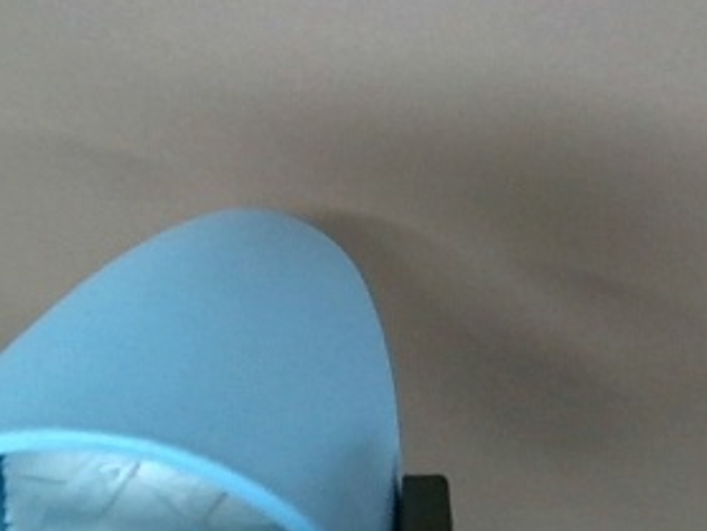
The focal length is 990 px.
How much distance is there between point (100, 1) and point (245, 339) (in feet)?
0.47

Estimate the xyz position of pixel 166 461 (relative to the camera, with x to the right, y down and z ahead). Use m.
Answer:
(-0.021, 0.022, 0.119)

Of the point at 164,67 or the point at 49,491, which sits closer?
the point at 49,491

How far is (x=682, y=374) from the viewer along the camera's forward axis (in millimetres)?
277

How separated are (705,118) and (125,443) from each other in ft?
0.62

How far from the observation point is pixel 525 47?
0.25 meters

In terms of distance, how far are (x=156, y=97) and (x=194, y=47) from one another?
0.058 ft

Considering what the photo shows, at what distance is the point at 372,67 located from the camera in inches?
10.14

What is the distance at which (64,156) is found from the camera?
0.28m

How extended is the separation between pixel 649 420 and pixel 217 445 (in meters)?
0.19

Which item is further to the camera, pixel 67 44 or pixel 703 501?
pixel 703 501

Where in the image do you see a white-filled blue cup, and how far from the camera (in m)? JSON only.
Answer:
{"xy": [204, 354], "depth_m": 0.142}

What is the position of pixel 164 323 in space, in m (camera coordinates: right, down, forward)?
(-0.027, 0.008, 0.148)

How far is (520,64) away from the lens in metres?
0.25

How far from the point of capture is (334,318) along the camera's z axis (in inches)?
7.15

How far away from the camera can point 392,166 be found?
266 millimetres

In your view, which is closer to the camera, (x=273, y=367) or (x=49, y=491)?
(x=273, y=367)

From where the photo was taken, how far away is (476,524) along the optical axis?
0.30m
